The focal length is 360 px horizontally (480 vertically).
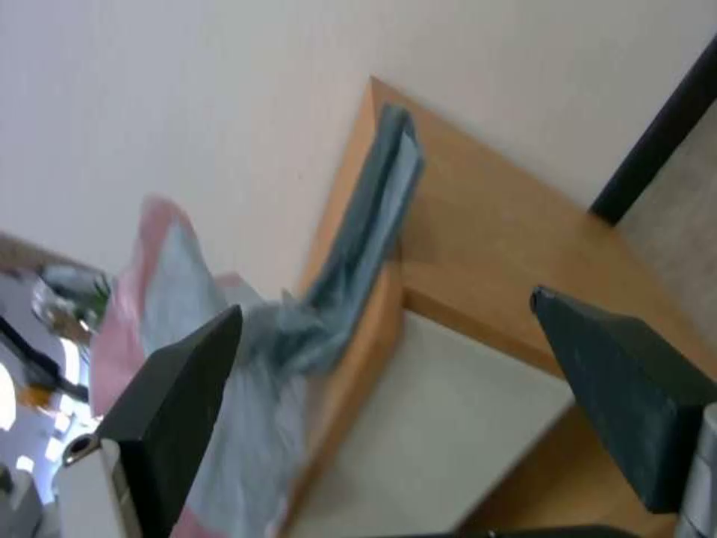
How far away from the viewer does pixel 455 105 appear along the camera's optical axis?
53.5 cm

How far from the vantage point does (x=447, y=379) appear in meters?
0.281

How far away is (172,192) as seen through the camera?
0.579m

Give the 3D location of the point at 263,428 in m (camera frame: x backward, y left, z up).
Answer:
(-0.284, 0.075, -0.094)

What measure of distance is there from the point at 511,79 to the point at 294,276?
0.426m

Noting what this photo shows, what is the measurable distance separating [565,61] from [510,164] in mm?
128

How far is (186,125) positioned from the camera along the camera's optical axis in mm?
532

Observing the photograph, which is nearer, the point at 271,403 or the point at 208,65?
the point at 271,403

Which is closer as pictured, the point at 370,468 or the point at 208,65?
the point at 370,468

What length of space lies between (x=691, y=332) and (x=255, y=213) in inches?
24.20

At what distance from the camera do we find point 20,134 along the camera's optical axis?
1.716 ft

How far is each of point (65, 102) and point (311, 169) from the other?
35.1 cm

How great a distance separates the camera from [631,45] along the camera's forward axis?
51.1cm

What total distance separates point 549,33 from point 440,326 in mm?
422

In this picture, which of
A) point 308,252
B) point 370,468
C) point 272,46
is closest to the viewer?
point 370,468

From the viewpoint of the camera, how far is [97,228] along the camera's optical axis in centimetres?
60.0

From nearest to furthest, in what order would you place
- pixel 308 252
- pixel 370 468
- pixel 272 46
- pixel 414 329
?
pixel 414 329 < pixel 370 468 < pixel 272 46 < pixel 308 252

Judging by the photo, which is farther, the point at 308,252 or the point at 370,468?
the point at 308,252

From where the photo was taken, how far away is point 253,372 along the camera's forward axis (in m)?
0.274

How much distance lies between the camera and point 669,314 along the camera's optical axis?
44.3 cm

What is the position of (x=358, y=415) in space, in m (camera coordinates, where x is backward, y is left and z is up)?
(-0.287, 0.000, -0.087)

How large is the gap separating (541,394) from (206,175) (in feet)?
1.672

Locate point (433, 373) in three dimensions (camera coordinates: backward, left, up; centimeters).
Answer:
(-27.6, -5.7, -6.0)
